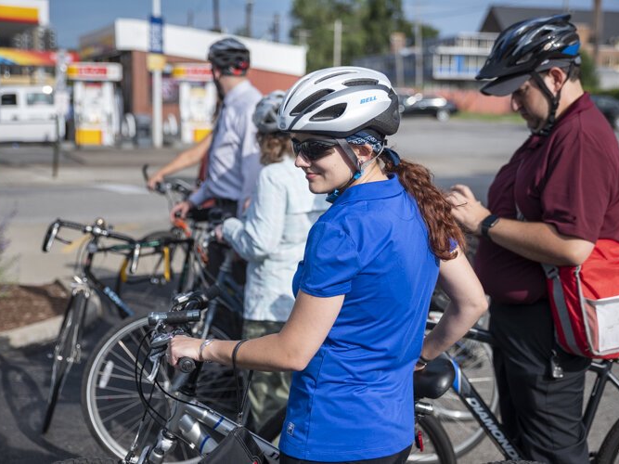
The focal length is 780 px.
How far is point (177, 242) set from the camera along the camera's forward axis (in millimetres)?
4471

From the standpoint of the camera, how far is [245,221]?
12.1 feet

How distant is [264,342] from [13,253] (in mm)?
7278

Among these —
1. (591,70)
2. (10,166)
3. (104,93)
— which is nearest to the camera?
(10,166)

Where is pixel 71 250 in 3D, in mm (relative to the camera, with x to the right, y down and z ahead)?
(-2685, 205, 8814)

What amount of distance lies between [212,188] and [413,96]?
4754cm

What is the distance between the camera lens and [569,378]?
2.89m

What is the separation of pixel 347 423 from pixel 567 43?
66.1 inches

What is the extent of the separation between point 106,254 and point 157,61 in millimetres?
21146

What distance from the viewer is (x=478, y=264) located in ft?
10.3

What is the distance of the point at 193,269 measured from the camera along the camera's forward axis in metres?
4.77

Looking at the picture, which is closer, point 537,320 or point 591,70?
point 537,320

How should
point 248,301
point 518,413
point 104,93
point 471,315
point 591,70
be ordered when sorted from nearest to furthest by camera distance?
point 471,315 → point 518,413 → point 248,301 → point 104,93 → point 591,70

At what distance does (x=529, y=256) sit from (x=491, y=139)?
30334 millimetres

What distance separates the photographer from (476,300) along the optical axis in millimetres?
2468

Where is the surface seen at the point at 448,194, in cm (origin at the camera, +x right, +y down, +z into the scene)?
(48, -13, 266)

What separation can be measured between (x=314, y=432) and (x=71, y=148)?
80.1 feet

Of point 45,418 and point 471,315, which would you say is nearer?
point 471,315

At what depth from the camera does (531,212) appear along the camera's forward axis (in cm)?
286

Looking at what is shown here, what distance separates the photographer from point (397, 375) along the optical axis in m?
2.13

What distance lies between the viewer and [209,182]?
211 inches

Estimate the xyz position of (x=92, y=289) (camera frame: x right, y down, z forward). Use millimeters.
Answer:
(-1285, 338, 4613)

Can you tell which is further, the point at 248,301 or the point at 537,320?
the point at 248,301
